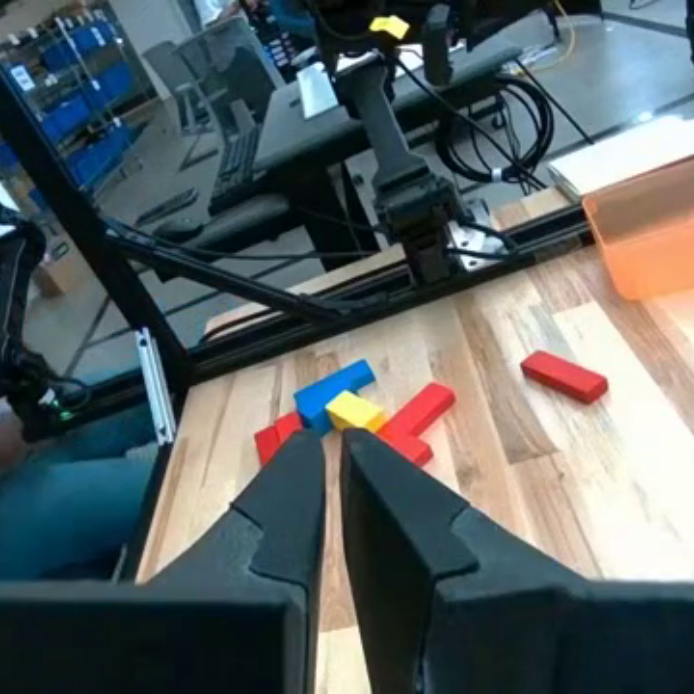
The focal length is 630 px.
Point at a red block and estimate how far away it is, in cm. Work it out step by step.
Pixel: (581, 384)
Opposite edges: (527, 360), (601, 393)
Span in the image = sqrt((601 - 527)**2 + (393 - 360)**2) = 81 px
Actual span ~ 7.2 cm
Distance = focal length * actual span / span in the image = 630 * 7.2 / 81 = 56.0 cm
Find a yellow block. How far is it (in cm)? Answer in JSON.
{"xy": [349, 411], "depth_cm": 61.6}
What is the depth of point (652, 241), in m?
0.563
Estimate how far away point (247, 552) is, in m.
0.065
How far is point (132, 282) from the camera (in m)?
0.775
